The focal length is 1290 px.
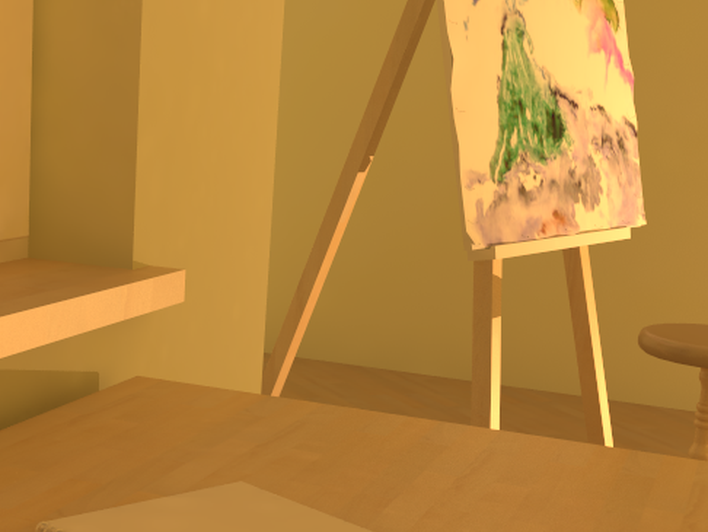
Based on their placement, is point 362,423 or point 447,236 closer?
point 362,423

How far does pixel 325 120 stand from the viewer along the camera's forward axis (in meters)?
5.09

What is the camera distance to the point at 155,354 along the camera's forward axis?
5.36 feet

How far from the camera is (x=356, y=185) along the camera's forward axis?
3606 millimetres

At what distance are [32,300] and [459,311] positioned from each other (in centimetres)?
379

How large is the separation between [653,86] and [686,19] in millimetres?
243

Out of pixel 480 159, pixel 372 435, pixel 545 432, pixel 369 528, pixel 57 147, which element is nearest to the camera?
pixel 369 528

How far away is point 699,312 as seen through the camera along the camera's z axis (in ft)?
15.6

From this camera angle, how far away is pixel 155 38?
155 centimetres

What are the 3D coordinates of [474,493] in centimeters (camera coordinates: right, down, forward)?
(11, 20, 115)

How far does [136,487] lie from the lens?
1090mm

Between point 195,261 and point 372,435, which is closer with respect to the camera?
point 372,435

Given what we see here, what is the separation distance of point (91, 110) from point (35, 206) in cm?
14

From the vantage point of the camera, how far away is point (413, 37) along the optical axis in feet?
11.4

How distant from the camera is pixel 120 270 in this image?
5.04 feet

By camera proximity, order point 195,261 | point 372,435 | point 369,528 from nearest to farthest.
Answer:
1. point 369,528
2. point 372,435
3. point 195,261

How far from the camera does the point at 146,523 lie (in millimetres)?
974

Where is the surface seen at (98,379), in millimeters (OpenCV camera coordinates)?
(-299, 132, 1491)

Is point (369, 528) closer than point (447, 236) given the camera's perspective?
Yes

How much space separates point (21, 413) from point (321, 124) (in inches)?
151

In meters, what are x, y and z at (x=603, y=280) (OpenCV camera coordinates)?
(0.90, 0.06, 4.83)

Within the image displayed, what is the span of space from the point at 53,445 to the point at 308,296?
2507 millimetres

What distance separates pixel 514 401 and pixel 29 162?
3391 millimetres
